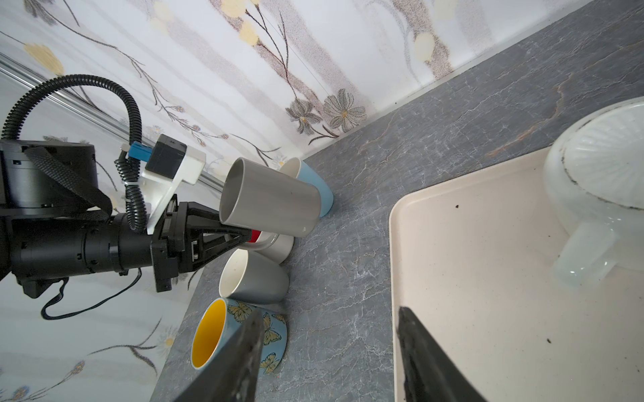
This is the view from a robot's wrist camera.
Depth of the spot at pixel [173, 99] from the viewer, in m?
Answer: 0.609
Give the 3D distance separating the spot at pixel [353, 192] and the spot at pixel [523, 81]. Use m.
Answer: 0.284
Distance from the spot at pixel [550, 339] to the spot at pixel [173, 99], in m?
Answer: 0.811
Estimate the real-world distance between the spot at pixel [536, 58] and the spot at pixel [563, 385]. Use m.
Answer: 0.348
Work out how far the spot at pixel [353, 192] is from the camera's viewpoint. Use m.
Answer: 0.430
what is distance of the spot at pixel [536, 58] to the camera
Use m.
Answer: 0.304
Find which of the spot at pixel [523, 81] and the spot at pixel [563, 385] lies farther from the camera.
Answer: spot at pixel [523, 81]
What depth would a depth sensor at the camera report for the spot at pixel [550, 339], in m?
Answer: 0.181
